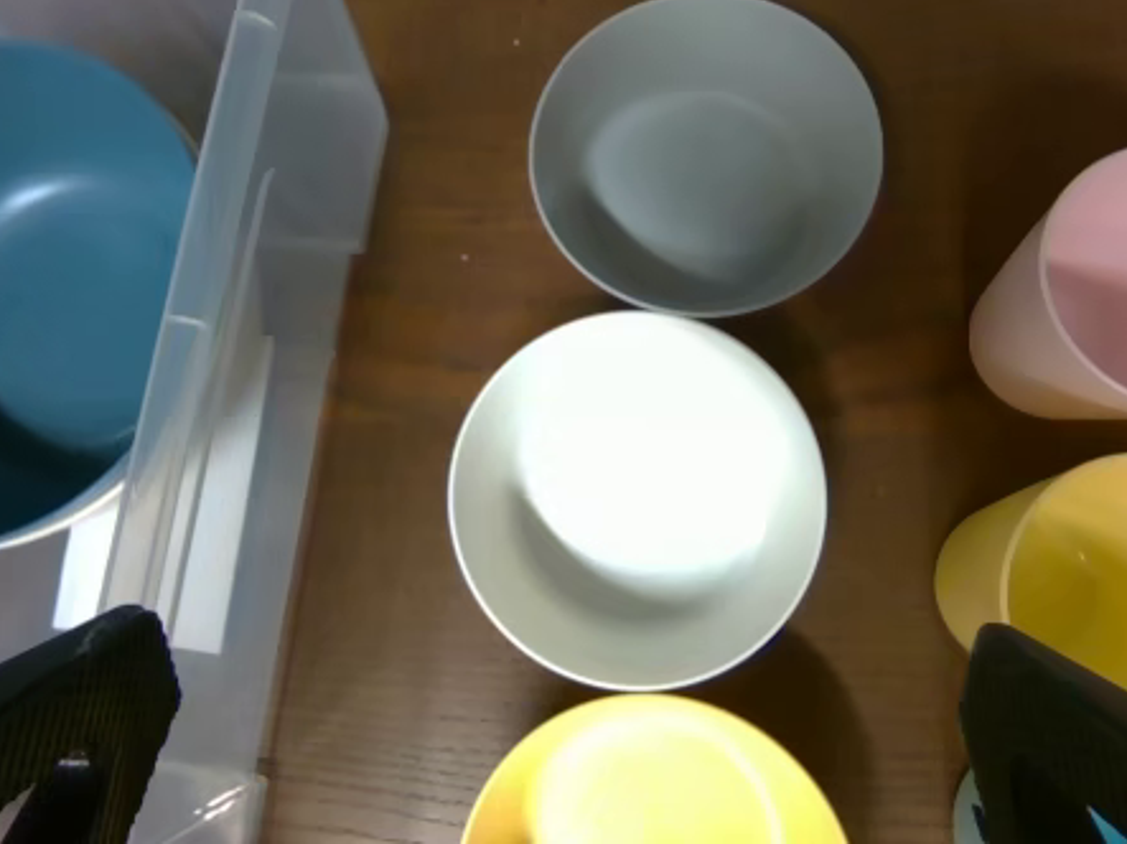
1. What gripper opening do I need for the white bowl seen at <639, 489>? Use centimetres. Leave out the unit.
11.9
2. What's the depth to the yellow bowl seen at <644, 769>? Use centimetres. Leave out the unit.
28.7
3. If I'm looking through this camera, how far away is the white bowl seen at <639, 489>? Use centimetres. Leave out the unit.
30.4
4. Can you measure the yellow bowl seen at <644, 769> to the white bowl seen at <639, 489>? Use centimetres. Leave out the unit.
9.7
